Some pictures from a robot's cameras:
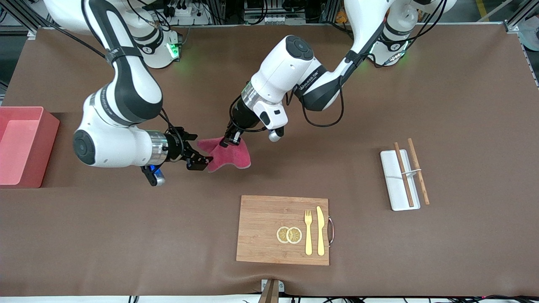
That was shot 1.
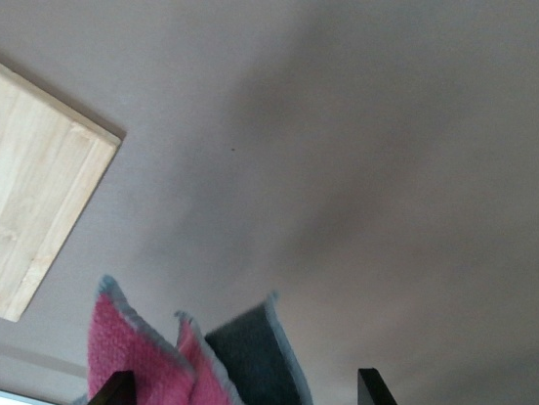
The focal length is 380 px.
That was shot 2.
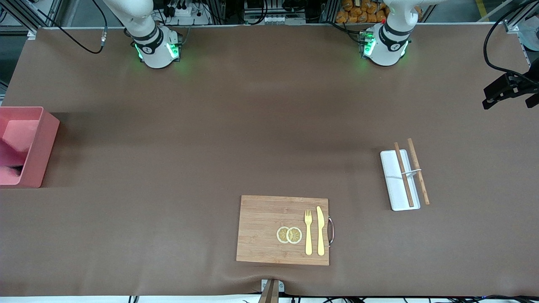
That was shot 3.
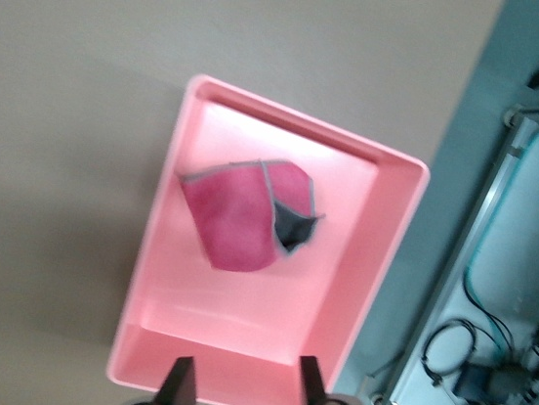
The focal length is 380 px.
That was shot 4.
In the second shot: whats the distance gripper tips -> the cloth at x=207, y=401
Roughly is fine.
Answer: 0.02 m
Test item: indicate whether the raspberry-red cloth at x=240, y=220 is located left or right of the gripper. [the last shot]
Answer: left
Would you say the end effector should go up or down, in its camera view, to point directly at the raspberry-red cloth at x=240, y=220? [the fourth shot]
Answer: up
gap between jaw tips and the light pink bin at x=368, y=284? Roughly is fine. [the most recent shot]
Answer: 0.28 m
